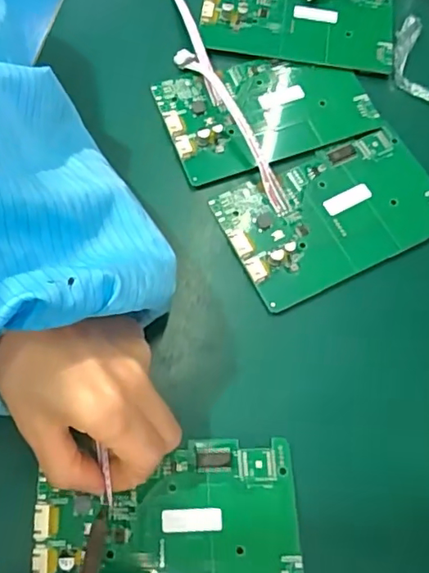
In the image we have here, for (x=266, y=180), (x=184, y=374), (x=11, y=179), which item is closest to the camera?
(x=11, y=179)

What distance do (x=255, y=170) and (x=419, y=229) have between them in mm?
105

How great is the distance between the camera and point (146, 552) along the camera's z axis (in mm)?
274

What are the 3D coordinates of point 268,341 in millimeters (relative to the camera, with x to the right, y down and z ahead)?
(29, 31, 315)

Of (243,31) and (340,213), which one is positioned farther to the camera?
(243,31)

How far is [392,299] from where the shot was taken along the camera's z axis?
33.2 cm

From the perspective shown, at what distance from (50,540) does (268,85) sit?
30.0 cm

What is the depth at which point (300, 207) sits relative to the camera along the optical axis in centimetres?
34.0

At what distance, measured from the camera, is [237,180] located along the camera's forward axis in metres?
0.343

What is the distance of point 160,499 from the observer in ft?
0.927

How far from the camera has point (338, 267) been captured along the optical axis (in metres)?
0.330

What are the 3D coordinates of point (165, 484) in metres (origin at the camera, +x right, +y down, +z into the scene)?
(-0.027, 0.102, 0.285)

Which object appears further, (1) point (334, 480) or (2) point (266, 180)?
(2) point (266, 180)

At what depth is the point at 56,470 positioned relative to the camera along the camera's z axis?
25.3 cm

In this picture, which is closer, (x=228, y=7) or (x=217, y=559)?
(x=217, y=559)

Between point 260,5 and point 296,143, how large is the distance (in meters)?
0.109

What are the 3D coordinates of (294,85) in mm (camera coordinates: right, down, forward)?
(51, -133, 362)

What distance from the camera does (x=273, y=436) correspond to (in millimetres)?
300

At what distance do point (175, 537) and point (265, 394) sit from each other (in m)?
0.087

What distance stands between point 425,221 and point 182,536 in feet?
0.749

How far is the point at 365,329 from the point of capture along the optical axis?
1.065ft

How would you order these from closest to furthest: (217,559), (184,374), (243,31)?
(217,559), (184,374), (243,31)

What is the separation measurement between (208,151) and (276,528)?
8.59 inches
